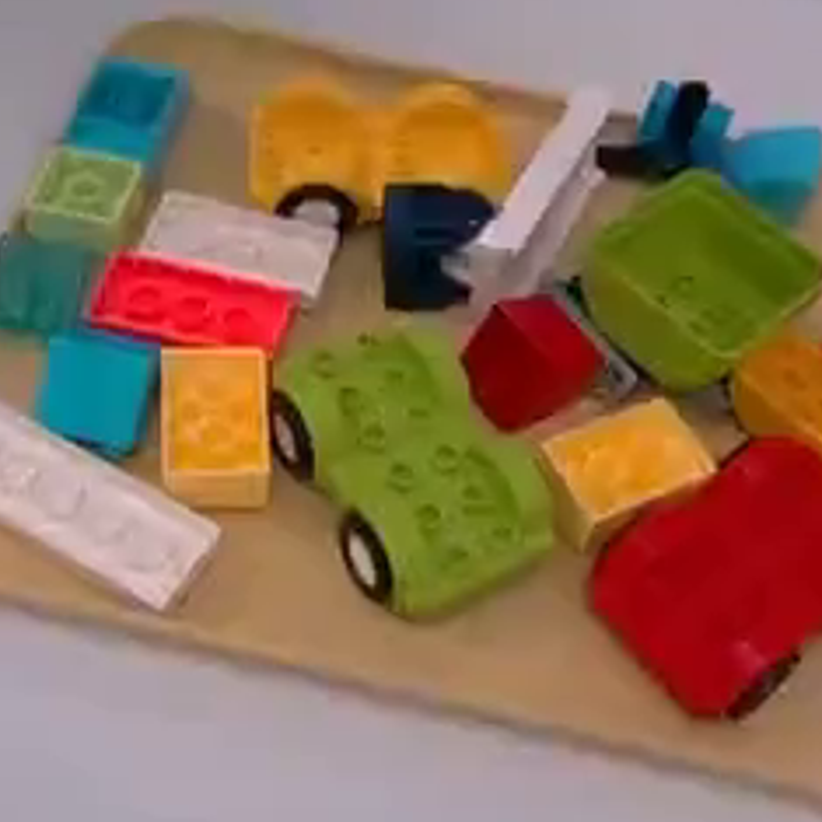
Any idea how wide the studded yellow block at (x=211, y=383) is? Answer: 1.3 in
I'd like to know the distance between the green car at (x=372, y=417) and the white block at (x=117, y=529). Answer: 3.3 in
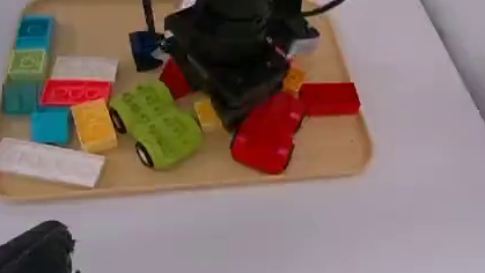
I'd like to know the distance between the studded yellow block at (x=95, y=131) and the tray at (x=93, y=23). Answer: 6.7 in
